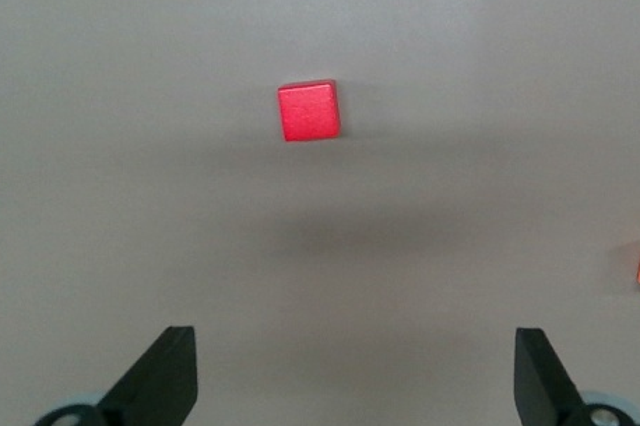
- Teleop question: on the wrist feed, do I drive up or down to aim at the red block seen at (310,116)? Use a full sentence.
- In the camera picture, the vertical way to aim at the red block seen at (310,116) is up.
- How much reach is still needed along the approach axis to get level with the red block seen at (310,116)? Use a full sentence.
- The approach depth from the fingertips to the red block seen at (310,116) is about 33.0 cm.
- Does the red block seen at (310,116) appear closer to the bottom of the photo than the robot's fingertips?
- No.
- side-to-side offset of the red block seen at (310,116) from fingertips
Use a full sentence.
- The side offset from the fingertips to the red block seen at (310,116) works out to 6.3 cm to the left.
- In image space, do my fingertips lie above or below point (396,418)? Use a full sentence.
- The fingertips appear above point (396,418) in the camera image.
